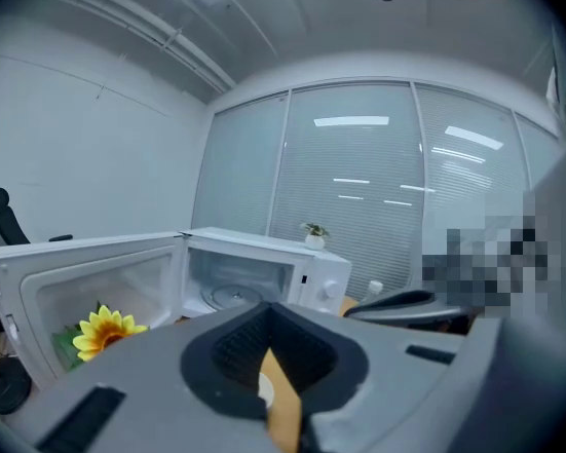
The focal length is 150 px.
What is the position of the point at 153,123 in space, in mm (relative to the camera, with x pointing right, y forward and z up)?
(-1462, 1237, 1194)

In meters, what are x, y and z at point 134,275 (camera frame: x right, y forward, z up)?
(-0.250, 0.190, -0.085)

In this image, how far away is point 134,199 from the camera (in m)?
1.198

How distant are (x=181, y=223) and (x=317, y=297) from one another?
75.38 inches

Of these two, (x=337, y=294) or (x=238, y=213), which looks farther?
(x=238, y=213)

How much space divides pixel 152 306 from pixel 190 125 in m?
2.296

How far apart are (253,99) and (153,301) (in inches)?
79.99

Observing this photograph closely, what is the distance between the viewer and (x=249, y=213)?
1400 millimetres

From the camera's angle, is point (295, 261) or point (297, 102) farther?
point (297, 102)

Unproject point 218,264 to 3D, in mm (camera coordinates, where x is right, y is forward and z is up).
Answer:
(-276, 620, -164)

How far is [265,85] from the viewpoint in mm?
1422

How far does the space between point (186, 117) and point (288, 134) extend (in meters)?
1.492

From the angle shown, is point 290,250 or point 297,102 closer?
point 290,250

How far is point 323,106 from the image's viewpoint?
1.149 metres

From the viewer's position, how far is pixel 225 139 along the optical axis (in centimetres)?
162.4

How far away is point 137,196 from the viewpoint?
1224 mm

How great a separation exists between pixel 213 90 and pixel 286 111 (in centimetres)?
159.1

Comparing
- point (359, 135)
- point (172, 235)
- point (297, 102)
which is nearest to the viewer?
point (172, 235)

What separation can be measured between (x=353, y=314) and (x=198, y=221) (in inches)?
75.43

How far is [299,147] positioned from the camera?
48.16 inches

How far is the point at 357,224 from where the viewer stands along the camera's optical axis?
1.006 metres

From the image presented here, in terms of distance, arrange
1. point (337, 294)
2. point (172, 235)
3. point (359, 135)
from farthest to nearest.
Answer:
point (359, 135) → point (337, 294) → point (172, 235)

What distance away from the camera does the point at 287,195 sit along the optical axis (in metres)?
1.243
